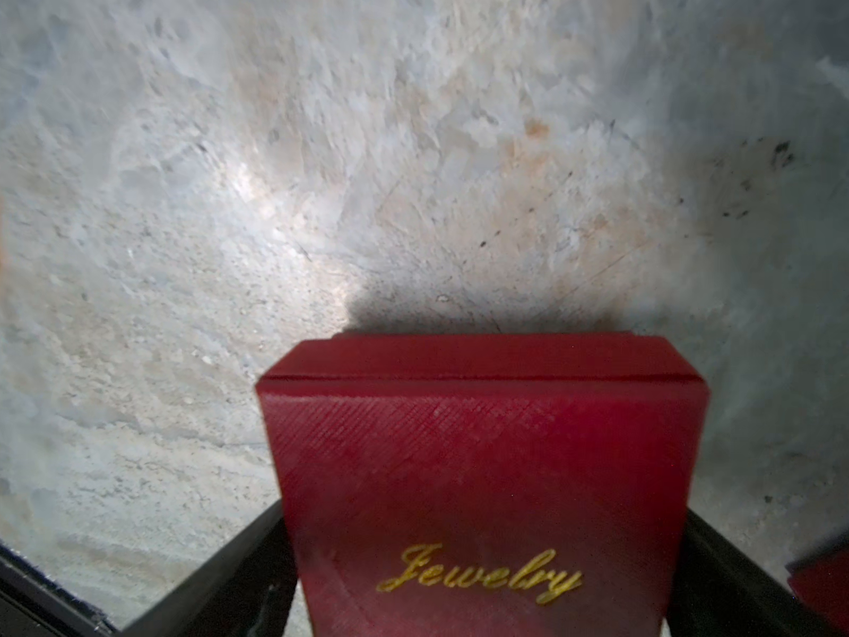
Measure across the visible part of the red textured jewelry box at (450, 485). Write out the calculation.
True size ≈ 8.4 cm
Endpoints: (279, 485), (689, 485)
Size in the image = 689 - 279 = 410 px
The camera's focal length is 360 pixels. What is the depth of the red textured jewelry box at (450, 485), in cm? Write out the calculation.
Depth = focal length × true size / size in the image = 360 × 8.4 / 410 = 7.4 cm
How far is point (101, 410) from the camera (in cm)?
11.1
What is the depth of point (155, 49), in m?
0.081
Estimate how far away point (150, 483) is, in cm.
11.9
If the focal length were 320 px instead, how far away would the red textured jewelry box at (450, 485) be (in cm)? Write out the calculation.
Depth = focal length × true size / size in the image = 320 × 8.4 / 410 = 6.6 cm
